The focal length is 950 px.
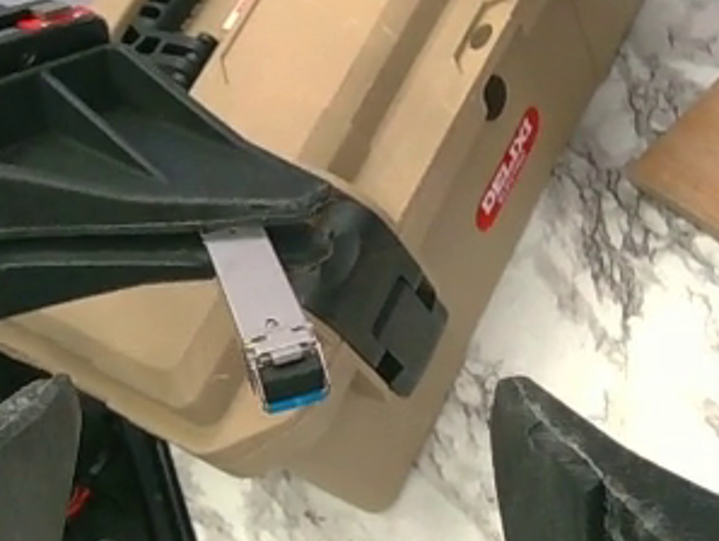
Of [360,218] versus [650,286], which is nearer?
[360,218]

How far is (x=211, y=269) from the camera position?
21.3 centimetres

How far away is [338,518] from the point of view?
55.3 centimetres

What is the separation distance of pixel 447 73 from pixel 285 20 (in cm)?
8.0

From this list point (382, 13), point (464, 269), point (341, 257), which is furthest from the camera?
point (464, 269)

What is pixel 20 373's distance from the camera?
0.541 metres

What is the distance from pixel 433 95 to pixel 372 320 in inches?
4.12

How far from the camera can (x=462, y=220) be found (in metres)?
0.504

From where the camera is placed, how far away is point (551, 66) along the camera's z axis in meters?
0.537

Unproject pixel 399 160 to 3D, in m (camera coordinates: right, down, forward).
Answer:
(0.017, -0.048, 0.416)

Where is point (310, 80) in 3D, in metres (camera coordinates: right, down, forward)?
(-0.022, -0.083, 0.416)

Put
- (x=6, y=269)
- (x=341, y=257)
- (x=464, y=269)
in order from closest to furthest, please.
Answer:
(x=6, y=269), (x=341, y=257), (x=464, y=269)

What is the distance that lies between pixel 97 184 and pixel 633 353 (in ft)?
1.270

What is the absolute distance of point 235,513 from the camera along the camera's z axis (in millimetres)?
583

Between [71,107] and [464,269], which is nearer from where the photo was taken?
[71,107]

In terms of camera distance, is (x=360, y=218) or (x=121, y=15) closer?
(x=360, y=218)

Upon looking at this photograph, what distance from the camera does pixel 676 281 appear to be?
0.536m

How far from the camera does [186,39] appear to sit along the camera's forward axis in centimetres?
46.4

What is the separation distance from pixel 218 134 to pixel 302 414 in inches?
7.15

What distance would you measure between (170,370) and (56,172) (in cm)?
16.8

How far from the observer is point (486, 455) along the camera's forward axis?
53.5 cm

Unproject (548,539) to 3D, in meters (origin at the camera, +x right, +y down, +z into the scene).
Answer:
(0.022, 0.032, 0.112)

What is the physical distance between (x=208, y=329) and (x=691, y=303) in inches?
11.22
